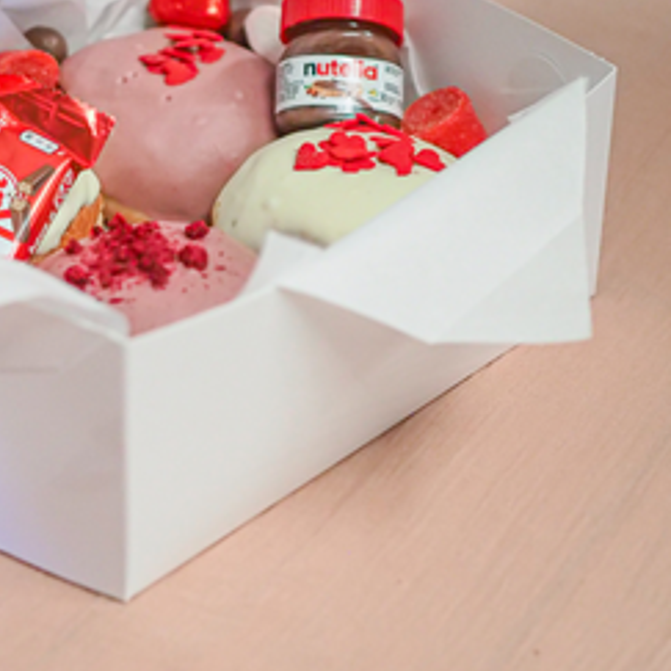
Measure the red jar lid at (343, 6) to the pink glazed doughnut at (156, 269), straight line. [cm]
12.5 centimetres

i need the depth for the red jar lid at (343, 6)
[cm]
67.4 centimetres

